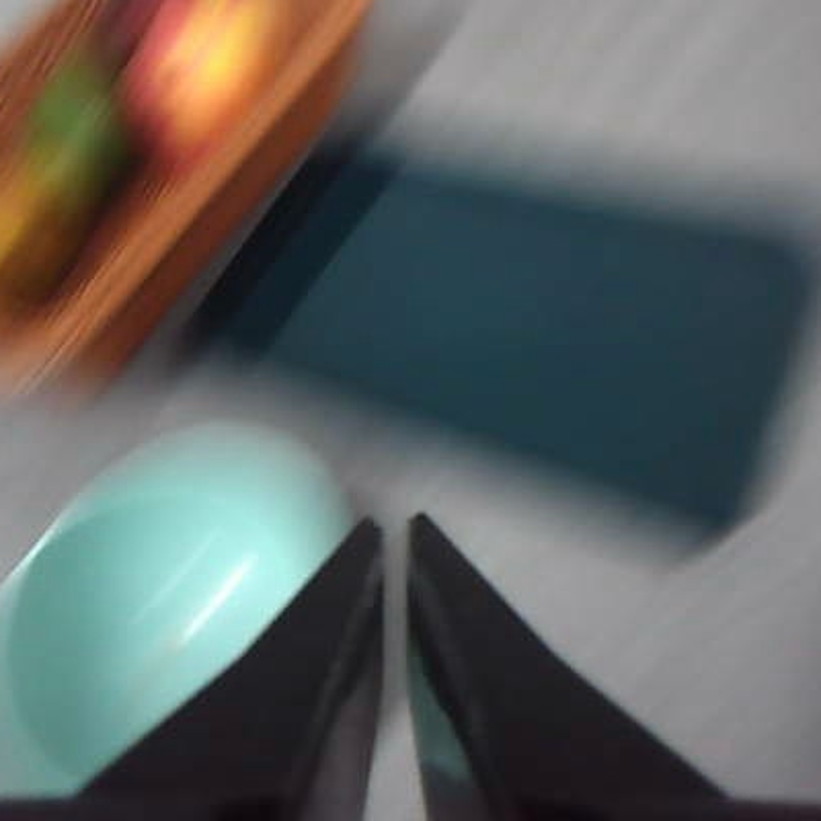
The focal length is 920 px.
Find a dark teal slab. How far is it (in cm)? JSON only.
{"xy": [608, 339], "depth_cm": 40.5}
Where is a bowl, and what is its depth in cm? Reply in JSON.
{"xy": [152, 583], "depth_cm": 35.3}
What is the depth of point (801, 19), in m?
0.519
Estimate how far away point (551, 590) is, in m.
0.343
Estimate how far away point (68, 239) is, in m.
0.488
